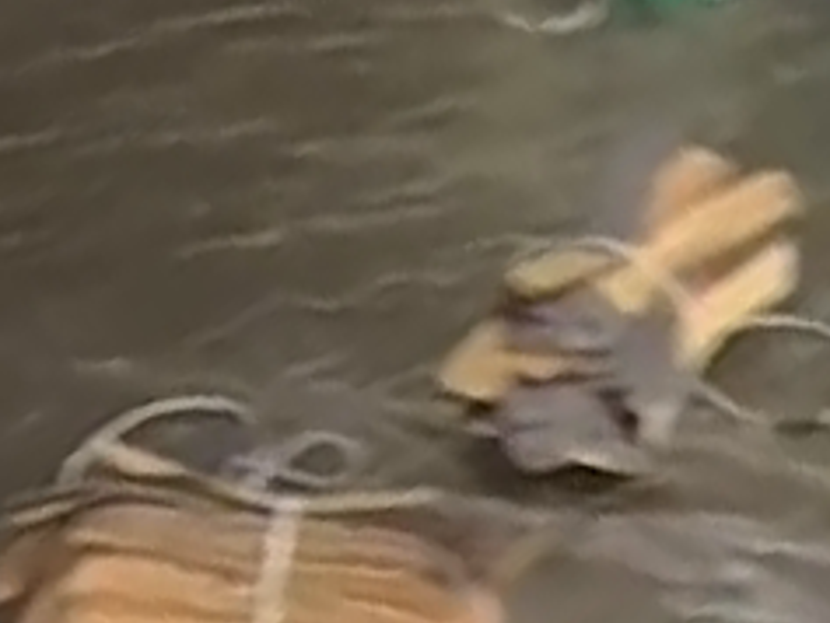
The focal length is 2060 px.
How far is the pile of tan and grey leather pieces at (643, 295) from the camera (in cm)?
60.5
